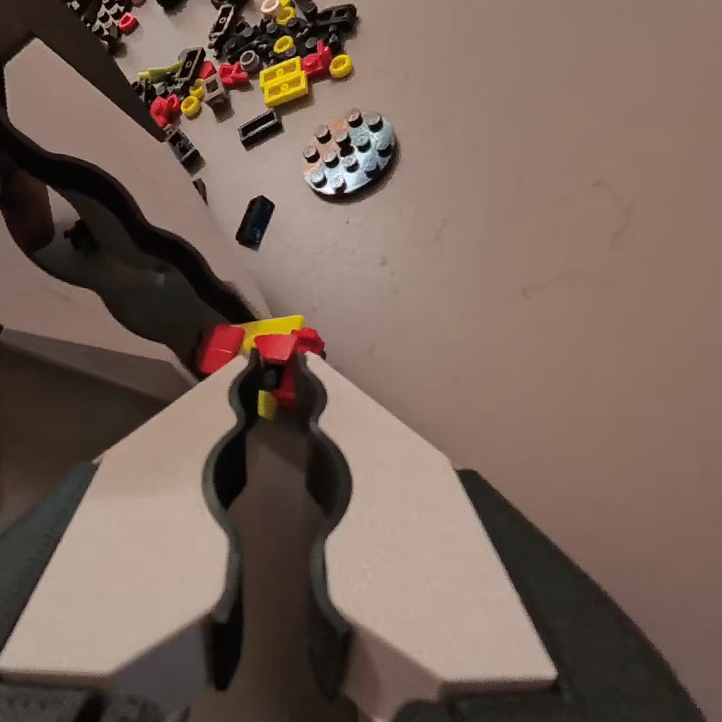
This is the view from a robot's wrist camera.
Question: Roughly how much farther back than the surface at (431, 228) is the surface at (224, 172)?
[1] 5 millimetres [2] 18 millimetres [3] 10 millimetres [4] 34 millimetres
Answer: 4

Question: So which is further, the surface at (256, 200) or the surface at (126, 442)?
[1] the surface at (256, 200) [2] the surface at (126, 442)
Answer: 1

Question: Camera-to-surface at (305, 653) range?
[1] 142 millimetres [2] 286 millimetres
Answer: 1

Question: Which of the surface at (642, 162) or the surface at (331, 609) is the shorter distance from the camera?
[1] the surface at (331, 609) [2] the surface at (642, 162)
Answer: 1

